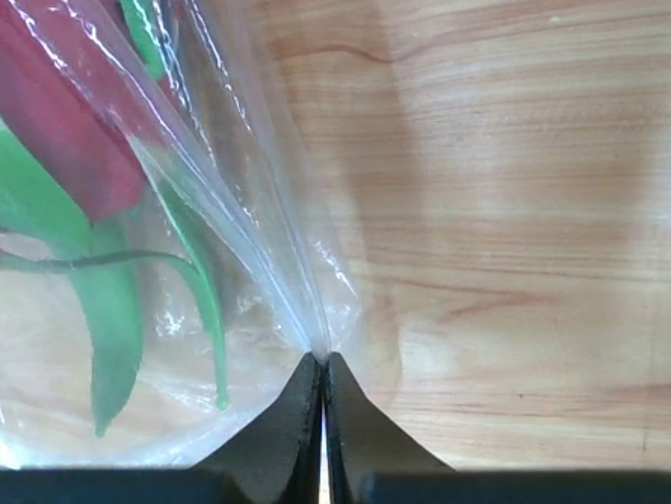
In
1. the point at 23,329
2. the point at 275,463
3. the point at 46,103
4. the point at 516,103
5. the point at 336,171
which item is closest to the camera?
the point at 275,463

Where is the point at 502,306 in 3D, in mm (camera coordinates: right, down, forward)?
(43, 14, 151)

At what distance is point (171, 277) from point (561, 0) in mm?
131

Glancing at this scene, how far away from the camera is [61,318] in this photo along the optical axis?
218 millimetres

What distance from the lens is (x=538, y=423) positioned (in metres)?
0.157

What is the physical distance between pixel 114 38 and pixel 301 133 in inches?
2.36

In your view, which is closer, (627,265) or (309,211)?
(627,265)

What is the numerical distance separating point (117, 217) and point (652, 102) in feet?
0.494

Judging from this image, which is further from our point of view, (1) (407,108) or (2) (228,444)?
(1) (407,108)

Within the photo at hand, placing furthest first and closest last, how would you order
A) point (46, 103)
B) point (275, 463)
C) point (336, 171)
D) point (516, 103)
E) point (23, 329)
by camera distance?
point (23, 329) > point (46, 103) > point (336, 171) > point (516, 103) > point (275, 463)

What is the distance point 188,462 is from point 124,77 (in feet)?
0.461

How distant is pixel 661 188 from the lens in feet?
0.420

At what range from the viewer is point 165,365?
7.98 inches

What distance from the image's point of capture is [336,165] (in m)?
0.157

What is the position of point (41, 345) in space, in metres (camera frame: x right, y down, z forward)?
(-0.117, 0.037, 0.229)

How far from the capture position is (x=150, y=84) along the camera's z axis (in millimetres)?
166

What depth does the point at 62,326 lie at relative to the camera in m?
0.219

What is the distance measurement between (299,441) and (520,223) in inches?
3.25

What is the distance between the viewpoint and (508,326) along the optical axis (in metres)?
0.152

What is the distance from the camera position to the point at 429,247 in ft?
0.506

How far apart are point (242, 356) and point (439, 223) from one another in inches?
3.10

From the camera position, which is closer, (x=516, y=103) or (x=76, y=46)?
(x=516, y=103)

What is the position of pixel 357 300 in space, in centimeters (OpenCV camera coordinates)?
(0.6, 1.4, 16.6)
